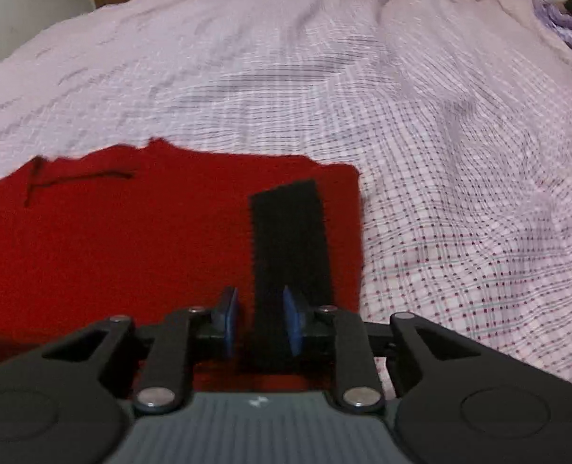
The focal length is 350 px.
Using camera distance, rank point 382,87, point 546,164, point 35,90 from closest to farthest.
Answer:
point 546,164 → point 382,87 → point 35,90

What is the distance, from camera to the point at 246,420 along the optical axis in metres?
0.05

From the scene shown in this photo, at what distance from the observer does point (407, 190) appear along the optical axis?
0.714ft

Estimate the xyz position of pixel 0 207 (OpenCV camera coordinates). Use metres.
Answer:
(-0.266, -0.019, 0.255)

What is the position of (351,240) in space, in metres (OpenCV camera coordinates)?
(0.033, 0.004, 0.180)

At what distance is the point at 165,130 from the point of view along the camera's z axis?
12.11 inches

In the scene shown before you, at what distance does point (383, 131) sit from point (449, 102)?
92 millimetres

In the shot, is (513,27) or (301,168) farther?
(513,27)

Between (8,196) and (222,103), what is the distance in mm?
236

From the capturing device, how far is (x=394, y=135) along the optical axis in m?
0.26

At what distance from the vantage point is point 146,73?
41.5 cm

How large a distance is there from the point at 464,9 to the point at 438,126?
1.542 ft

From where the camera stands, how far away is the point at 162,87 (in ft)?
1.18

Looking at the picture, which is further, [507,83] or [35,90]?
[35,90]

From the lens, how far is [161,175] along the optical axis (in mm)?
256

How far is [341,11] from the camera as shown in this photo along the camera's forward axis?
513 millimetres

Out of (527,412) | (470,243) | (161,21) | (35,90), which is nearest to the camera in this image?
(527,412)

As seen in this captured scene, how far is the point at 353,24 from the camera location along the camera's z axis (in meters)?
0.45

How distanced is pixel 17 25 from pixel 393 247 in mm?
2888

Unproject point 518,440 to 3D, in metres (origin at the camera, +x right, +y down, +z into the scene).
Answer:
(0.039, 0.035, 0.042)

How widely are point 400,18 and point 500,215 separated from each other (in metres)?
0.45

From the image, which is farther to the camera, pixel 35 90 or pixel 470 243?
pixel 35 90

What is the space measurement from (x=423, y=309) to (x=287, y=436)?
13.3 cm
